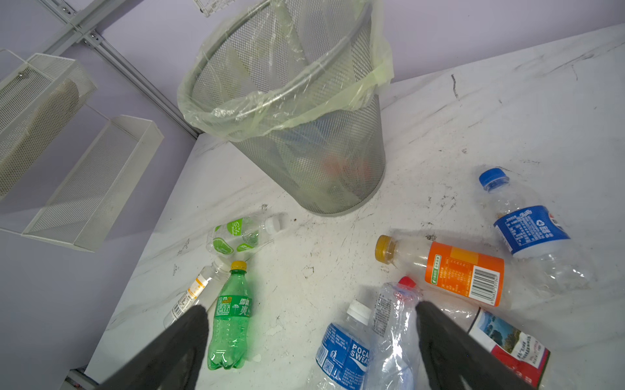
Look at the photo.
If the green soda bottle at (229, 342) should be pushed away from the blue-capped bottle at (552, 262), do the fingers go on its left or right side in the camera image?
right

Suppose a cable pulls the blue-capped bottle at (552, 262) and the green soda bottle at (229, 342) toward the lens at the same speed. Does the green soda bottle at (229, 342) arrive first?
no

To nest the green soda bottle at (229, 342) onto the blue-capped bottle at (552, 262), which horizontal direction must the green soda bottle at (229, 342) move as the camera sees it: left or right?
right

